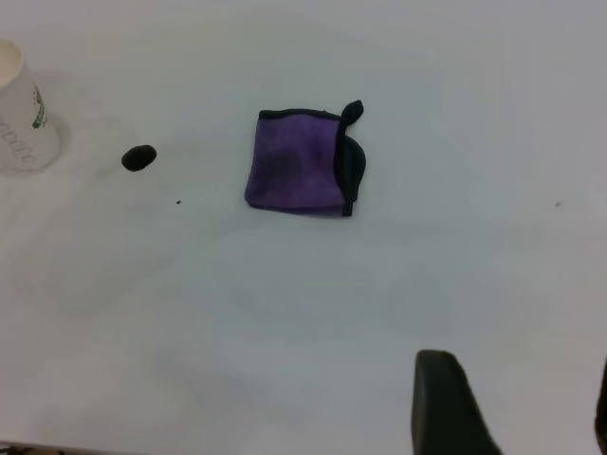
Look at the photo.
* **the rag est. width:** 117 millimetres.
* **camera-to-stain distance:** 614 millimetres.
